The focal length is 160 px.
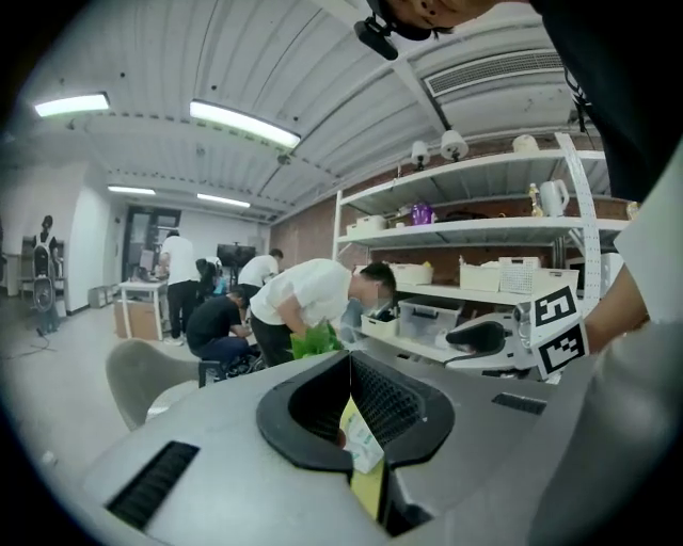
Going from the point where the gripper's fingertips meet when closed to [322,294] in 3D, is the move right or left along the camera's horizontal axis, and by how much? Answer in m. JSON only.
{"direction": "left", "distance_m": 0.121}

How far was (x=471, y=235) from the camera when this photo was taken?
105.3cm

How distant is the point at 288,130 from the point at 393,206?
56.44 inches

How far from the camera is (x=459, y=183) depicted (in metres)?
1.07

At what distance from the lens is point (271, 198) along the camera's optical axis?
12.980 feet

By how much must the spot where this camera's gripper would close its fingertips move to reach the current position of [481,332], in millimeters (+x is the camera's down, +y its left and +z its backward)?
(45, -211, -94)

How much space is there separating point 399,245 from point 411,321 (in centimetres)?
98.4

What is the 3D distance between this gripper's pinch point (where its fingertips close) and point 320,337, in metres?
0.29

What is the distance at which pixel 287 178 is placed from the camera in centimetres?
299.9

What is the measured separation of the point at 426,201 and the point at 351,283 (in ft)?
4.13

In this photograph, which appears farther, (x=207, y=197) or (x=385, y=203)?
(x=207, y=197)

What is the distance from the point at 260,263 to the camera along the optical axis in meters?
2.33

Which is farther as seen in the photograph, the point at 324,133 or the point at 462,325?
the point at 324,133

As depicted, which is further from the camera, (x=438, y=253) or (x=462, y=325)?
(x=438, y=253)

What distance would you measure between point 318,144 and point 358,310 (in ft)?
7.80

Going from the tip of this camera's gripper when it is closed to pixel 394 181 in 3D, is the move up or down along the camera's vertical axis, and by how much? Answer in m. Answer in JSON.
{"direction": "up", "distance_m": 0.808}

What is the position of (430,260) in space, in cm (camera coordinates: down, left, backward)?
(-11.1, -91.3, -161.4)

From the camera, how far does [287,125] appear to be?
1.56 metres

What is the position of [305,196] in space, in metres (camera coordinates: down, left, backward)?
(-1.866, 0.997, -3.767)

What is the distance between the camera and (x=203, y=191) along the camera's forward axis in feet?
9.13

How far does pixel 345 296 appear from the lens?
0.89 metres

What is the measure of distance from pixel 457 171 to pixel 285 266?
13.919 ft

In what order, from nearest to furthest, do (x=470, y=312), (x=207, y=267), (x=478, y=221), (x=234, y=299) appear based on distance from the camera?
(x=478, y=221) < (x=470, y=312) < (x=234, y=299) < (x=207, y=267)

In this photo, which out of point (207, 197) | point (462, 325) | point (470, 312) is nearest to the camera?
point (462, 325)

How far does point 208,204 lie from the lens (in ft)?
11.59

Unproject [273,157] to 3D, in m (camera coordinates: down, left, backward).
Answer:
(-1.891, 1.190, -2.218)

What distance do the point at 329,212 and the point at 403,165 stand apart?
1619mm
